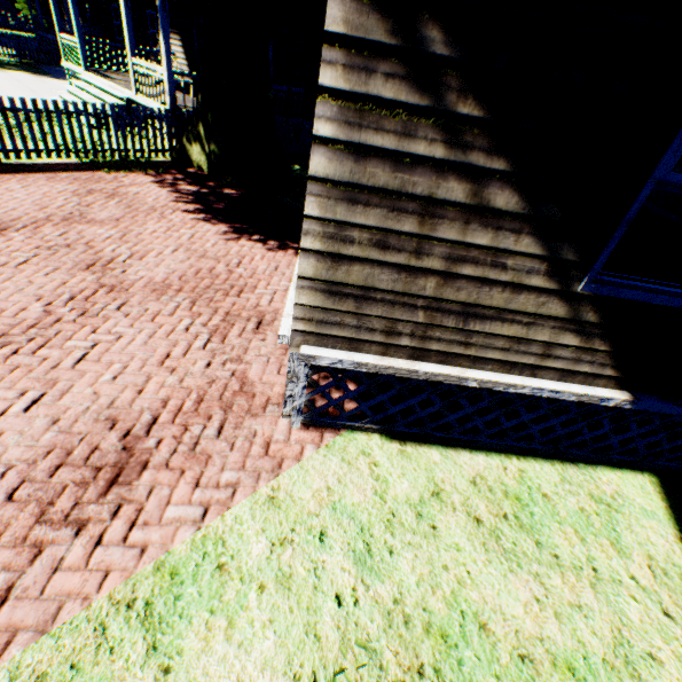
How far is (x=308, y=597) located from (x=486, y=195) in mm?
2995

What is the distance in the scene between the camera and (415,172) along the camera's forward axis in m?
2.28

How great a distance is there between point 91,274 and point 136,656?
15.9ft

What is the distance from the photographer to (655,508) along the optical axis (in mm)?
3740

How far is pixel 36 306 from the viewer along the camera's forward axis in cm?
452

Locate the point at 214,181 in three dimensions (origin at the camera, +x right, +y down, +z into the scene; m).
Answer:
(-3.33, -4.23, 9.68)

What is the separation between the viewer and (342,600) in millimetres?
2624

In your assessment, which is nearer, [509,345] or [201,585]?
[201,585]

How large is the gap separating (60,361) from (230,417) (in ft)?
6.48

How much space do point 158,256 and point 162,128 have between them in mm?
6135

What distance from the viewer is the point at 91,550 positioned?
2.58 meters

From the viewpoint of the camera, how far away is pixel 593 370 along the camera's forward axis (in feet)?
10.6

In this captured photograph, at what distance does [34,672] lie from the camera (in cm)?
207

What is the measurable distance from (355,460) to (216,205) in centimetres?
701

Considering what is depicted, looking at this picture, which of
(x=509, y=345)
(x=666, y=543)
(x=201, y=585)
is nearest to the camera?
(x=201, y=585)

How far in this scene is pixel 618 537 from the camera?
3409 millimetres

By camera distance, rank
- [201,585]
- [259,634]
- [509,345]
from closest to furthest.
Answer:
[259,634] → [201,585] → [509,345]

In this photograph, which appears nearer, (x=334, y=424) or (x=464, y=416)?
(x=334, y=424)

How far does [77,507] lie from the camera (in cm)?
279

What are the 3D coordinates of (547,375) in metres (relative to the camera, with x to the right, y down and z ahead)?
(1.84, 0.30, 3.27)

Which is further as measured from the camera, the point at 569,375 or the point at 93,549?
the point at 569,375

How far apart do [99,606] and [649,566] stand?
435cm

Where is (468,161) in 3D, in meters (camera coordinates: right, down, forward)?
(0.78, -1.10, 2.24)
